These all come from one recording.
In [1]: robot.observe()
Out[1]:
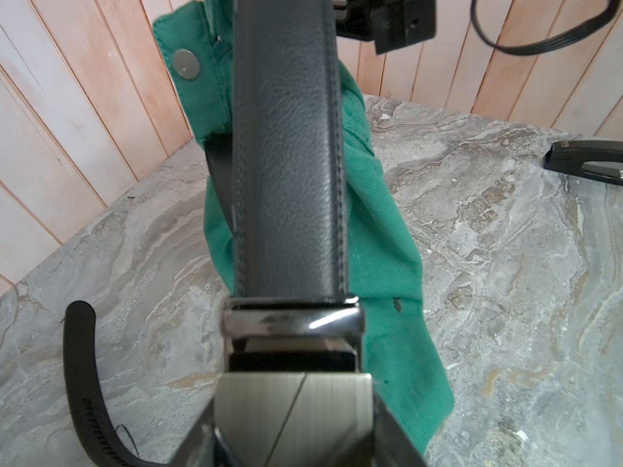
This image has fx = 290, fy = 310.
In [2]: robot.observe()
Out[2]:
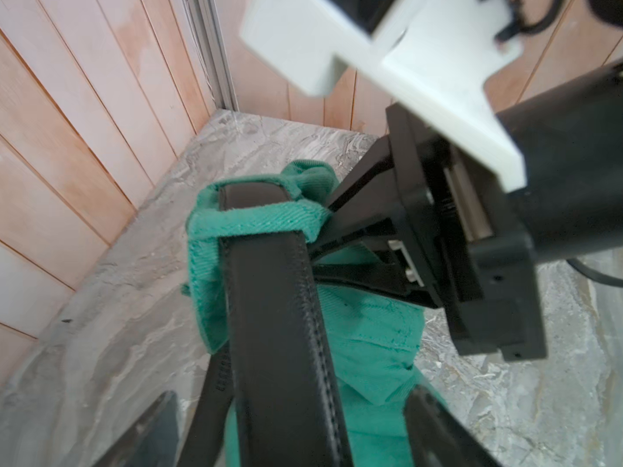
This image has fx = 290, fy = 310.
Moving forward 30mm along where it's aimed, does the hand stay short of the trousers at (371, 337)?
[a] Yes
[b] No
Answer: [a]
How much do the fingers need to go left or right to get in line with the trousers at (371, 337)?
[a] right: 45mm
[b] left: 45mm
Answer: [a]
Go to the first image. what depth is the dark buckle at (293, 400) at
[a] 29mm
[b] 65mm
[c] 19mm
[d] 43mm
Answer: [b]
